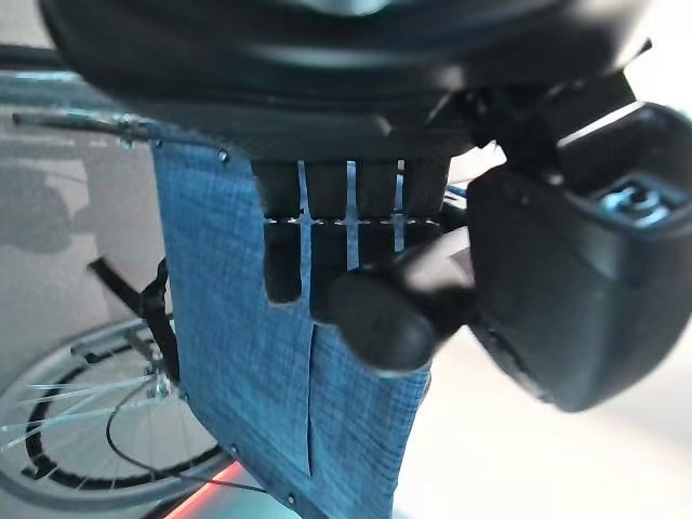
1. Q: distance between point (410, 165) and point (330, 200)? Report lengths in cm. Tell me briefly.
It's about 3.3cm.
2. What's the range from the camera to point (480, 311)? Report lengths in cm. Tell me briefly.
Maybe 8.7cm.
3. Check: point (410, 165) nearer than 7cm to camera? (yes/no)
no
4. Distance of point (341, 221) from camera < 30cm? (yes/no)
yes
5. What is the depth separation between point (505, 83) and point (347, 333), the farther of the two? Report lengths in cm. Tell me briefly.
Depth difference is 3.9cm.
